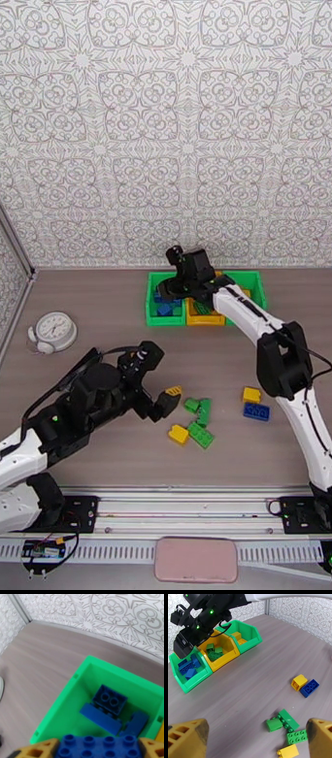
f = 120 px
<question>How far away is the blue lego at (99, 750) from the hand's fingertips?</question>
<answer>0.7 in</answer>
